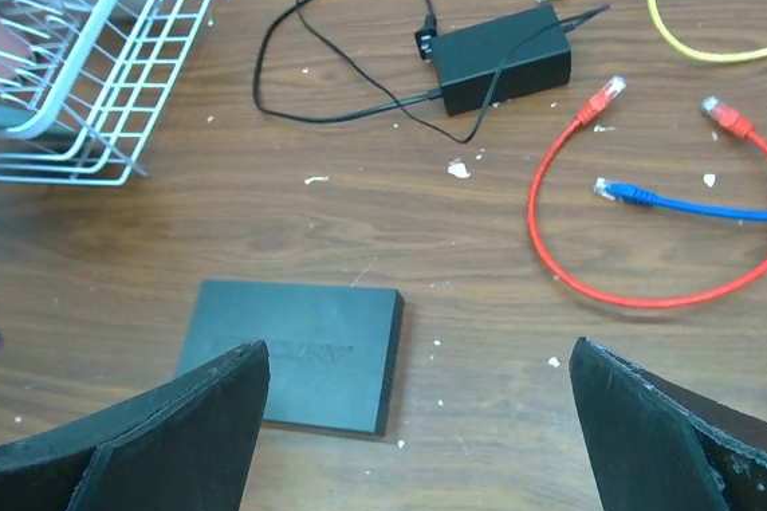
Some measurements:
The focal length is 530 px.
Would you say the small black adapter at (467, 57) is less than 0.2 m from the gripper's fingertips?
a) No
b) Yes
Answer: a)
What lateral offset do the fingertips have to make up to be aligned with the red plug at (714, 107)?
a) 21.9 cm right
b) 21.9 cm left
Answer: a)
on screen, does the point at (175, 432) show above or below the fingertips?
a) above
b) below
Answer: b)
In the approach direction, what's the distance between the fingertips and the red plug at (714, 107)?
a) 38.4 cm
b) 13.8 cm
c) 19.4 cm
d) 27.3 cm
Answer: d)
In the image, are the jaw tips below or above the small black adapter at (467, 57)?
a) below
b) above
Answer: a)
